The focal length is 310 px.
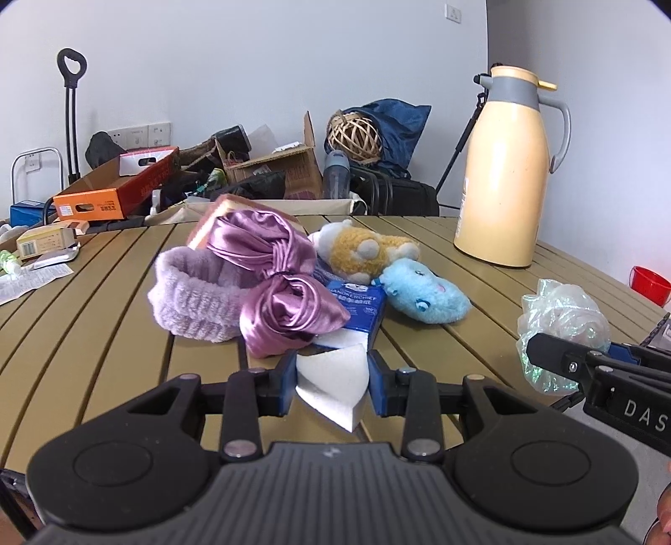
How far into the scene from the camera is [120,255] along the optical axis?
0.40 metres

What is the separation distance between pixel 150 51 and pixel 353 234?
1.14 metres

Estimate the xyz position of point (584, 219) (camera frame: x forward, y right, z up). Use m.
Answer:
(1.679, 1.788, 0.432)

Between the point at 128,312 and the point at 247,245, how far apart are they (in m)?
0.16

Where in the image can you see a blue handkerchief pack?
(357, 308)

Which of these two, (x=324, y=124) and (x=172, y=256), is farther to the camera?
(x=324, y=124)

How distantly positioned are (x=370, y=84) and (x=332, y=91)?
163mm

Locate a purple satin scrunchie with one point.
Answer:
[273, 285]

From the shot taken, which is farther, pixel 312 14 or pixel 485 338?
pixel 312 14

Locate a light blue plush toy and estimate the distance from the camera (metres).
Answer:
(424, 296), 0.257 metres

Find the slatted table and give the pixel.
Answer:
(105,302)

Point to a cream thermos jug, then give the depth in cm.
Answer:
(505,168), 38.2 cm

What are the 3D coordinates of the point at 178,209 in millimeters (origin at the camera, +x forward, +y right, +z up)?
(592, -328, 148)

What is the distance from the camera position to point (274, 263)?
0.22 metres

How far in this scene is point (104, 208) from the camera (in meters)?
0.53

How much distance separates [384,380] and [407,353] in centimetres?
14.5

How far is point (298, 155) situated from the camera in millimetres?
752

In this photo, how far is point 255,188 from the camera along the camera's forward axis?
632 millimetres

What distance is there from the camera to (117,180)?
765 mm

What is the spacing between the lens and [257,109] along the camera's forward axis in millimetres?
996

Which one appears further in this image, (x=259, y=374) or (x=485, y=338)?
(x=485, y=338)

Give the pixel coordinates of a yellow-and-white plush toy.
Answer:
(365, 252)

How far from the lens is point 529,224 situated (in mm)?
406
